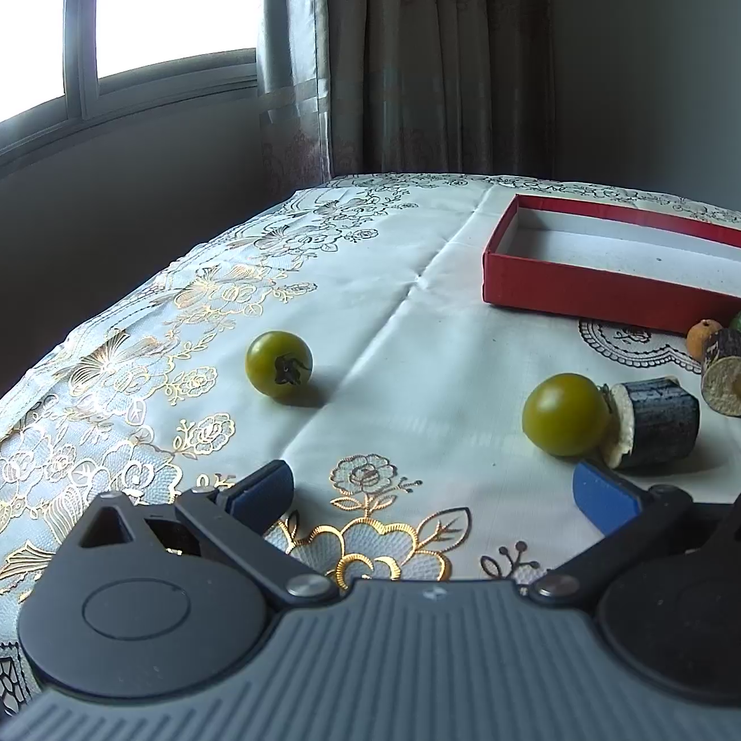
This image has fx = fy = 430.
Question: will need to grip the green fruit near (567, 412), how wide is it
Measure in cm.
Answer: I'd estimate 3.3 cm.

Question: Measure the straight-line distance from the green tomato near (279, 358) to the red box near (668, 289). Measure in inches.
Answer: Close to 8.4 in.

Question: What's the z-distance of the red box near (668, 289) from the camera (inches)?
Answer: 8.6 in.

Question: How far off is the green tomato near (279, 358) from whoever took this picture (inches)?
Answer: Close to 7.4 in.

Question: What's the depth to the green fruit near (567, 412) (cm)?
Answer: It's roughly 15.3 cm from the lens.

